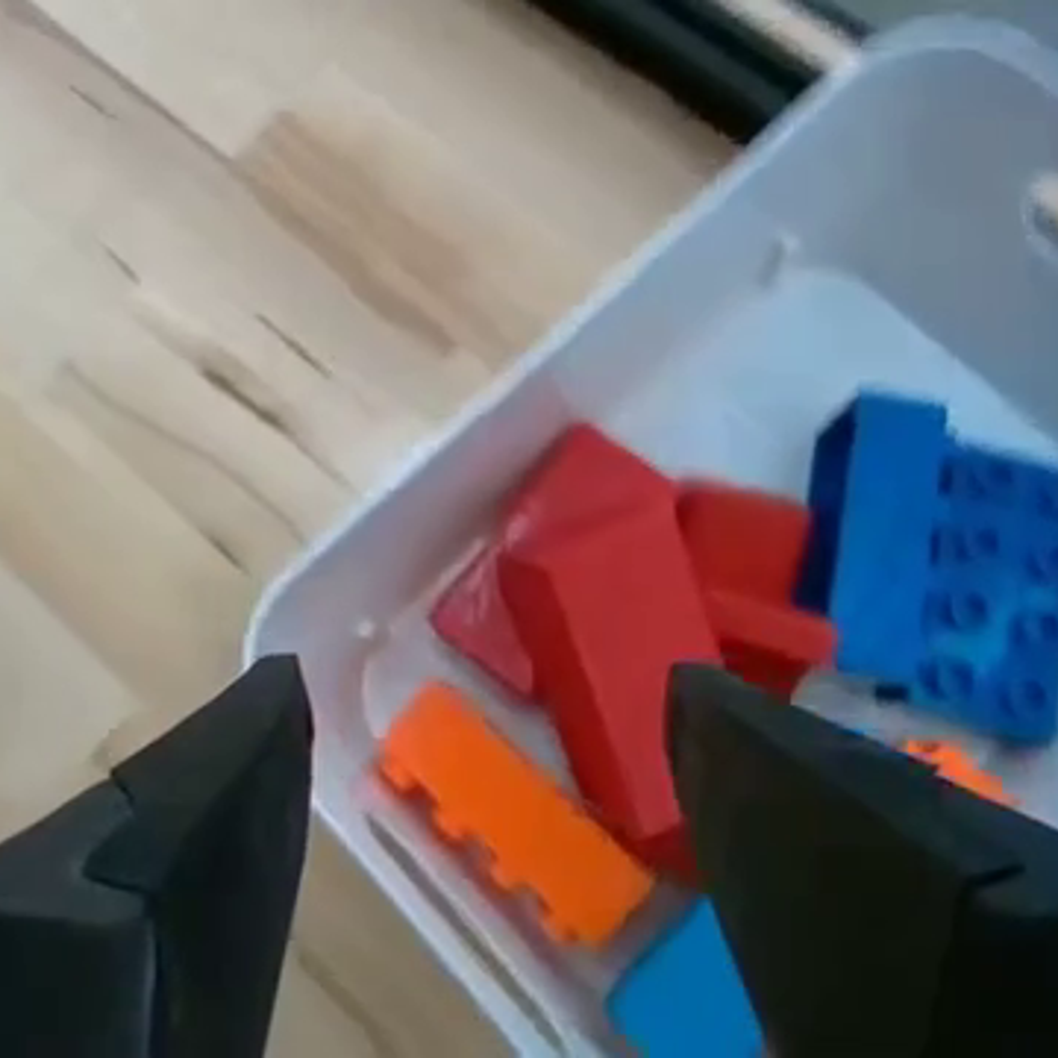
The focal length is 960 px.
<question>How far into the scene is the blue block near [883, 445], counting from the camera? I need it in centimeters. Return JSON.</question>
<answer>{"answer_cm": 21.3}</answer>
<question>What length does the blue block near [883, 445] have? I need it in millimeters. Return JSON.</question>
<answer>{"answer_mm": 63}</answer>
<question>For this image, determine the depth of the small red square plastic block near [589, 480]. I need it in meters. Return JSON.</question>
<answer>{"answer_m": 0.218}</answer>
